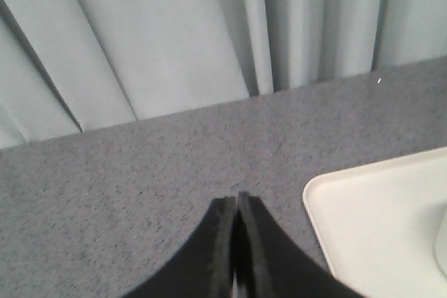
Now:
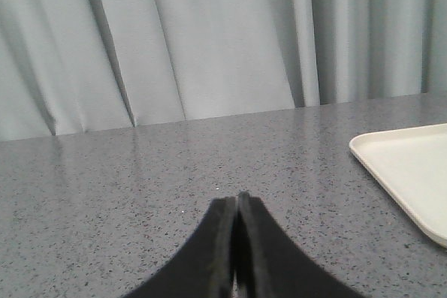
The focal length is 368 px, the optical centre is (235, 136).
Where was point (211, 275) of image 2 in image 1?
on the gripper
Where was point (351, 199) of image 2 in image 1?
hidden
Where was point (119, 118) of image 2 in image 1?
[63, 124]
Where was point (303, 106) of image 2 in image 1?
[256, 93]
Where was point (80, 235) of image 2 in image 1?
out of view
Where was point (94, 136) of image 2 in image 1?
[40, 151]
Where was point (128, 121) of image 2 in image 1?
[74, 127]
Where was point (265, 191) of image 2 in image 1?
hidden
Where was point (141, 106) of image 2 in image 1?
[85, 112]
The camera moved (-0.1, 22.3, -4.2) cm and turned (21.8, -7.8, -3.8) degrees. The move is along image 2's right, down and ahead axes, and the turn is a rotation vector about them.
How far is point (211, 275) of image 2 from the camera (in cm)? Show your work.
Match in image 1: it moves with the camera, so can't triangulate
Depth by eye ≈ 6.9 cm
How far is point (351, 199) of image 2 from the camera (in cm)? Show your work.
Match in image 1: hidden, so can't triangulate
Depth by eye ≈ 32.4 cm
